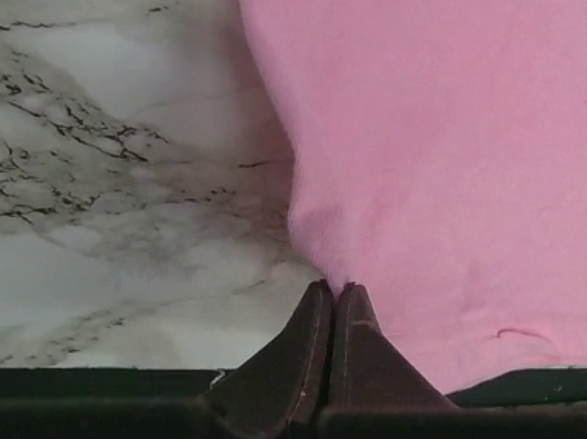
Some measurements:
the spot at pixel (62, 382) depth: 197 mm
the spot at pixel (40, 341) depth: 189 mm
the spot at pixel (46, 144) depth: 168 mm
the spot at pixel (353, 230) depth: 219 mm
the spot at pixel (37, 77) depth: 161 mm
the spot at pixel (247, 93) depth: 186 mm
